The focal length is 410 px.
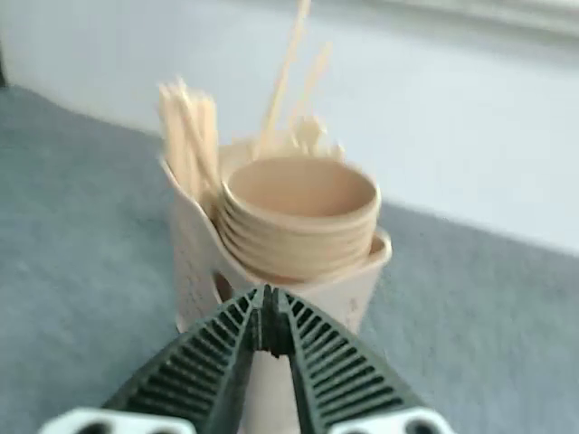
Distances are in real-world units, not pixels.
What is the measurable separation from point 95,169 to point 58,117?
0.164 m

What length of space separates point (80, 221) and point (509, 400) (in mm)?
421

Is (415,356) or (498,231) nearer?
(415,356)

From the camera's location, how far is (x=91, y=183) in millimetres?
475

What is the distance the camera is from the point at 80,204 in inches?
17.32

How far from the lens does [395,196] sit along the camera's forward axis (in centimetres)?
53.6

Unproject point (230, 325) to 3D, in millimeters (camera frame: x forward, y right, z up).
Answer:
(108, -19, -29)

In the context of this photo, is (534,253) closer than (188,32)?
Yes

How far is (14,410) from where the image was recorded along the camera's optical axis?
0.850ft

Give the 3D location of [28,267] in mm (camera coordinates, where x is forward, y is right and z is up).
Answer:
(359, -238, -44)

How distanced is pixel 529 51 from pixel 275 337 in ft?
1.386

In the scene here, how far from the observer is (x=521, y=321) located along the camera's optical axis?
381 millimetres

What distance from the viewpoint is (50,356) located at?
0.961ft

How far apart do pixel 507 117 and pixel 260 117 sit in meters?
0.304

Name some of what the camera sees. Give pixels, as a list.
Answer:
- basket (193, 262)
- chopsticks (188, 119)
- cups (299, 215)

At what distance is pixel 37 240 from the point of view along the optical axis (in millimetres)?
387

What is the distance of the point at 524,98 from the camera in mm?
431

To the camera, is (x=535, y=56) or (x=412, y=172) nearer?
(x=535, y=56)
